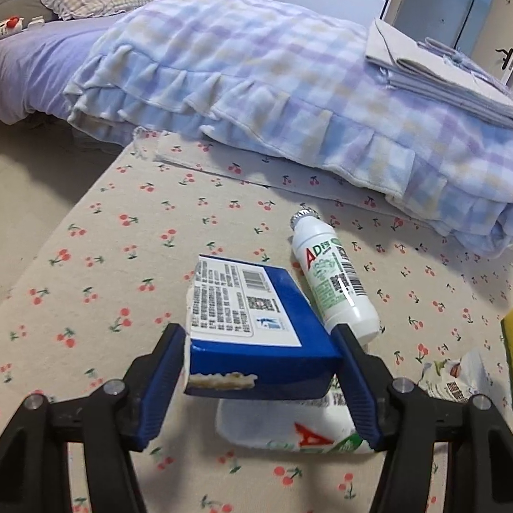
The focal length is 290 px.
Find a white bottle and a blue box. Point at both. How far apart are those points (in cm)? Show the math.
White bottle: pixel (340, 297), depth ≈ 18.4 cm
Blue box: pixel (259, 342), depth ≈ 10.3 cm
Difference in the image plane ≈ 5.4 cm
Depth difference = 18.4 − 10.3 = 8.1 cm
Distance = √(difference in the image plane² + depth difference²) = √(5.4² + 8.1²) = 9.7 cm
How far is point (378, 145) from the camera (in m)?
0.24
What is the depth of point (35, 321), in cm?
15.0
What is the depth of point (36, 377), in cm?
12.9
